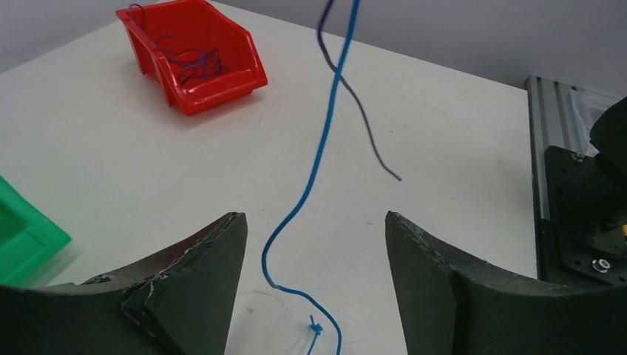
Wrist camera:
what depth is the point at (600, 74) at
Reply in plain English. I'd say 537 mm.
please estimate depth for the point at (245, 167)
Reply in plain English. It's 364 mm away.
Could you estimate how far the point at (370, 32) is from the camera? Reply in plain English. The camera is 622 mm from the point at (370, 32).
